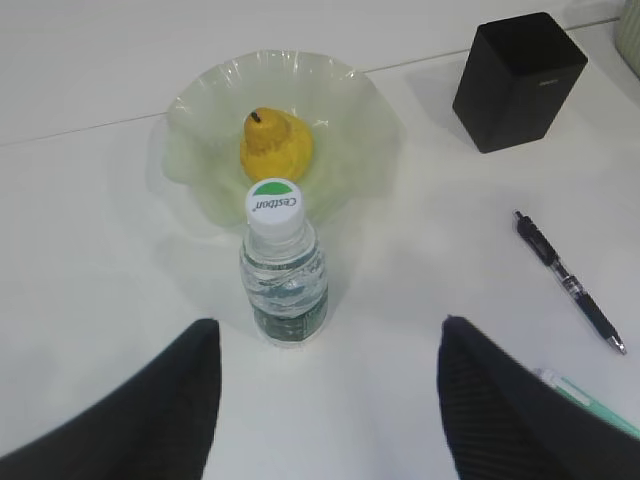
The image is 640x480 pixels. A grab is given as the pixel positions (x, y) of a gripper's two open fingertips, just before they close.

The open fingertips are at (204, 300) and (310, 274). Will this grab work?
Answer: No

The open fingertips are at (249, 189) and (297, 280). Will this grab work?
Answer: Yes

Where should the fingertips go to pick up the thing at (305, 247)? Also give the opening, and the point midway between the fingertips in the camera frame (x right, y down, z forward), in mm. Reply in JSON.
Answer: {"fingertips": [[228, 250], [330, 234]], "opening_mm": 59, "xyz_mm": [-24, 11, 283]}

